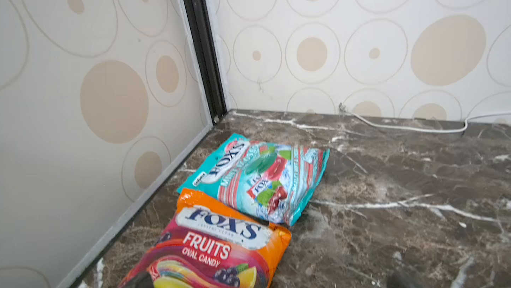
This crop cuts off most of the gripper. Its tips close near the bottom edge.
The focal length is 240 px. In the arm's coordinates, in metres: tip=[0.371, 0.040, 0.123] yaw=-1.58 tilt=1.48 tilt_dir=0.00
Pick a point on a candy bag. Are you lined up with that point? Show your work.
Candy bag: pixel (263, 178)
Where the gripper would land, going straight down: below the image
Error right in the image ~ -0.012 m
Error up in the image ~ 0.165 m
Image right, in the arm's axes = (cos(yaw), sin(yaw)) = (cos(-1.58), sin(-1.58)) = (-0.009, -1.000)
Image up, in the arm's axes = (-sin(yaw), cos(yaw)) = (1.000, -0.009)
Move = error right * image right + error up * image up = -0.012 * (-0.009, -1.000) + 0.165 * (1.000, -0.009) = (0.165, 0.011) m
New position = tip + move = (0.371, 0.040) + (0.165, 0.011) = (0.536, 0.051) m
Length of the move = sqrt(0.165**2 + 0.011**2) = 0.165 m
Lined up (within 0.02 m)? 0.165 >= 0.02, so no
